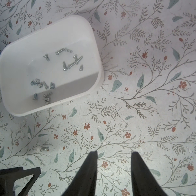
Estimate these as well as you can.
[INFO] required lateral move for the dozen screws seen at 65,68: Left
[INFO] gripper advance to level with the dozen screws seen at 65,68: 0.227 m
